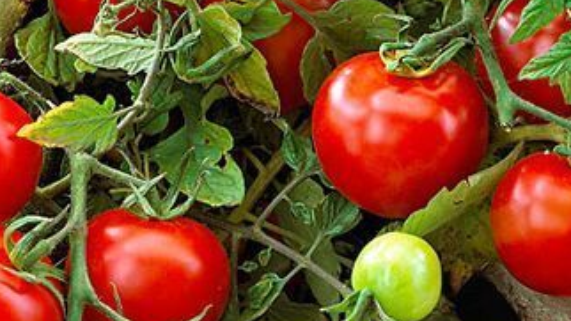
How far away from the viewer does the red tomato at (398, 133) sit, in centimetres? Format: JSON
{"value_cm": 61.5}
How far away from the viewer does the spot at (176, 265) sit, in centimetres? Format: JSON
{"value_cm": 60.9}
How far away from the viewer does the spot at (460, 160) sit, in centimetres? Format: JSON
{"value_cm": 62.5}
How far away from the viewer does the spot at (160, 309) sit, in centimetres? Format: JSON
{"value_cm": 61.0}
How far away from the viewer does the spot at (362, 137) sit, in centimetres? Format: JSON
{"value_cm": 61.9}
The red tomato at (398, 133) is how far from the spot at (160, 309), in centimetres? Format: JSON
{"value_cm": 7.1}
